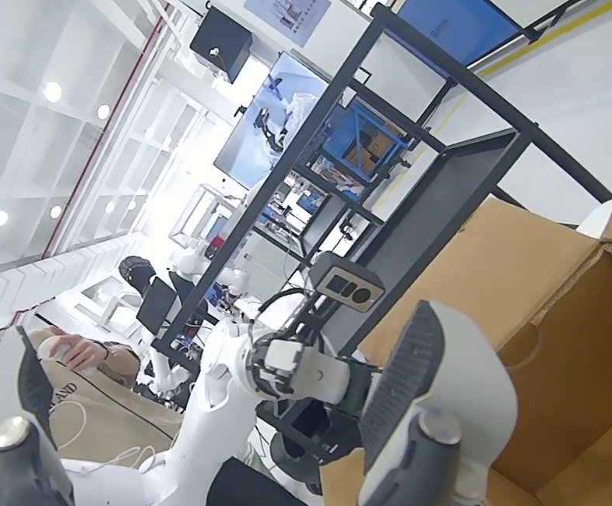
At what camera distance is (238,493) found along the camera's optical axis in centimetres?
92.5

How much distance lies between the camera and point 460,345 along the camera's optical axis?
0.09 metres

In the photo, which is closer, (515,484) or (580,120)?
(515,484)

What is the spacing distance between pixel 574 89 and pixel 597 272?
7.026 ft

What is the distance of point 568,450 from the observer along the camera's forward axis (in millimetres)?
403

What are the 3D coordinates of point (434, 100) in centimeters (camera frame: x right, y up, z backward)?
(111.0, 131.6, -362.7)

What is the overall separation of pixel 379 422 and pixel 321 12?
12.205 ft

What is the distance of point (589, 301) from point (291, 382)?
0.928ft

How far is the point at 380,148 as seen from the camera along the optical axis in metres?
3.16

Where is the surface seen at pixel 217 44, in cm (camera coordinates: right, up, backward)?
(-77.8, 182.6, -335.6)

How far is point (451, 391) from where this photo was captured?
79 mm

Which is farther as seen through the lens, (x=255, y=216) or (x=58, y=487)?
(x=255, y=216)

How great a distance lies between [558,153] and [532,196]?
3.805 feet

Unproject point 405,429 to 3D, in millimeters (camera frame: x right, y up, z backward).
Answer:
(19, -35, -74)

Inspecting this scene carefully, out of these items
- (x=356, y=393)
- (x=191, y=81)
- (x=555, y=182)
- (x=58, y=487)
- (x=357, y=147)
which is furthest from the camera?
(x=191, y=81)

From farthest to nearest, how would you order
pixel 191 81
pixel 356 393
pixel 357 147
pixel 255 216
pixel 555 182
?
pixel 191 81
pixel 357 147
pixel 555 182
pixel 255 216
pixel 356 393

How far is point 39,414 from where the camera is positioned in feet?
0.26

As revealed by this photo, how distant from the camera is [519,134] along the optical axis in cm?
74.5

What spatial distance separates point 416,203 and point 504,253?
1.977 ft

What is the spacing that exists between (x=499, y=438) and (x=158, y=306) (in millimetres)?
1586

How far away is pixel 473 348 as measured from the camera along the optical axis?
8.5cm

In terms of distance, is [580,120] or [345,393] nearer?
[345,393]

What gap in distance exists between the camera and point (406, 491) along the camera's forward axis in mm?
63
